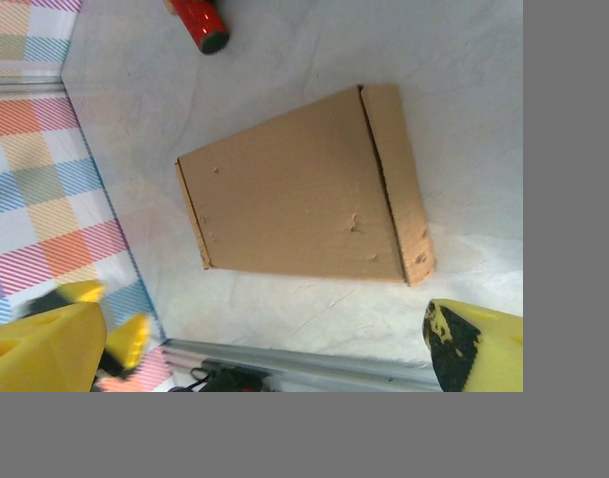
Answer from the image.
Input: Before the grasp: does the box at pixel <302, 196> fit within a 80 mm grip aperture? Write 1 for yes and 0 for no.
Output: 0
